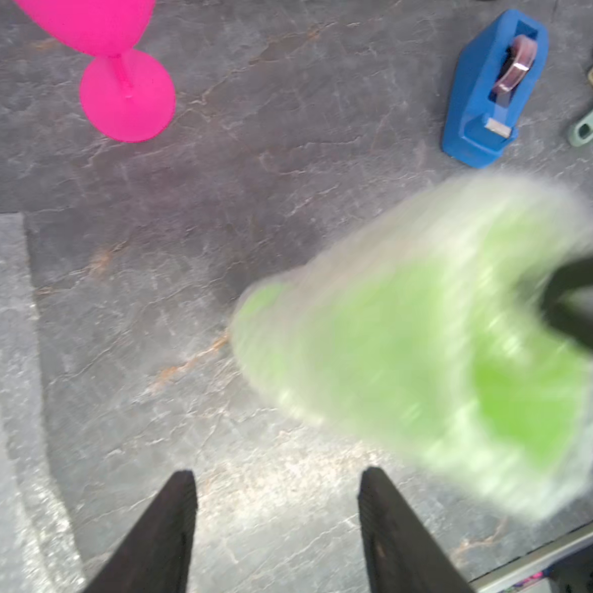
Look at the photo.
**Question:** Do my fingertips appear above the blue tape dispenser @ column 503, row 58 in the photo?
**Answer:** No.

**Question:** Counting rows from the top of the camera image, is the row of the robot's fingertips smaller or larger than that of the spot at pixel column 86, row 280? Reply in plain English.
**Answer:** The row number is larger for the robot's fingertips.

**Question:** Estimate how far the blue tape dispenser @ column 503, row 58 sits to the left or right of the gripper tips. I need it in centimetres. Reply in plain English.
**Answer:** It comes to 21.0 centimetres right.

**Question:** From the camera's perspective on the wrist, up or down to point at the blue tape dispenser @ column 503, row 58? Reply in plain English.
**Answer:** Up.

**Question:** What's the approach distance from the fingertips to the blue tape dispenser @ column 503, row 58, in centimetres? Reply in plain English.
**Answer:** 29.8 centimetres forward.

